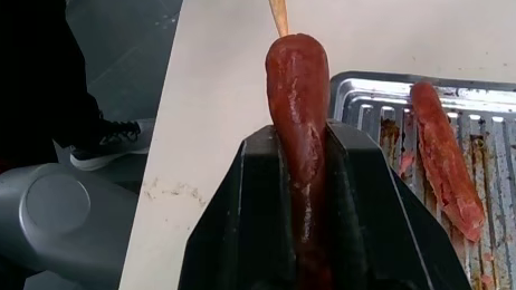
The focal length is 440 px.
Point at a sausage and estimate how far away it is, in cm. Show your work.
Pixel: (445, 164)
Endpoints: (413, 87), (475, 241)
Size in pixels = sqrt((475 - 413)^2 + (241 - 87)^2) = 166 px
Physical size: about 9.0 cm
Depth = focal length * physical size / size in pixels = 440 * 9.0 / 166 = 23.9 cm
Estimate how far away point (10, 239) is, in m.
0.348
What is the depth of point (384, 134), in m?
0.252
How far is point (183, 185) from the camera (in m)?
0.249
